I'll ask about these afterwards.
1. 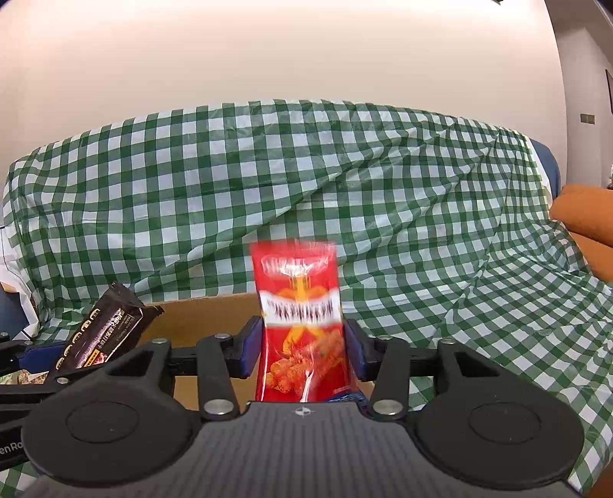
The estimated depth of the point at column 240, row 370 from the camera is nine centimetres.
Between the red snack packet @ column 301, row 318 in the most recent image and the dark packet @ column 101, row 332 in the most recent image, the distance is fourteen centimetres.
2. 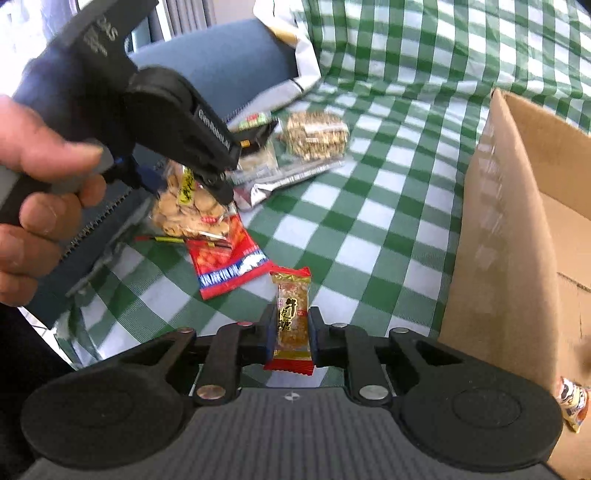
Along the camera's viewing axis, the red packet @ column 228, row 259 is twenty-three centimetres out.
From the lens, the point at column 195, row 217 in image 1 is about fifty-six centimetres away.
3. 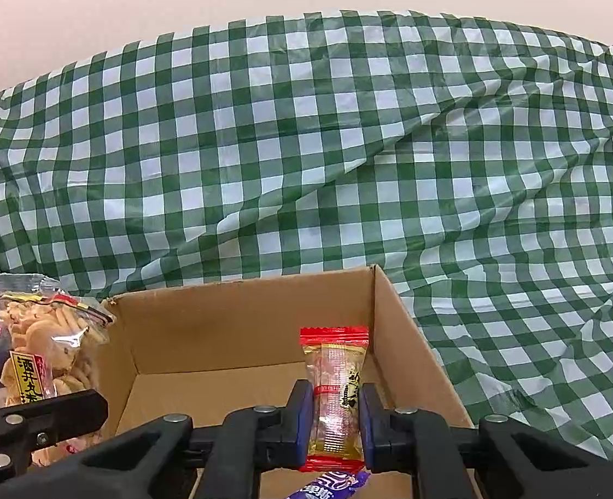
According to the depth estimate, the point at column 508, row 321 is forty-nine centimetres from the camera.
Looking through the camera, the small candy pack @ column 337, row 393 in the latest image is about thirteen centimetres away.
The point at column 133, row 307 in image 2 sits twenty centimetres from the camera.
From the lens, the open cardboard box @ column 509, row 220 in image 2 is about twelve centimetres away.
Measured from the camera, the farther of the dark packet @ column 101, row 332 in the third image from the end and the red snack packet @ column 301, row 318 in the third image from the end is the dark packet.
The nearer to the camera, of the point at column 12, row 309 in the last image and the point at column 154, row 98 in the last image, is the point at column 12, row 309 in the last image.
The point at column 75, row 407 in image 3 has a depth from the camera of fourteen centimetres.
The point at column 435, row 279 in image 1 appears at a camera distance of sixty-four centimetres.
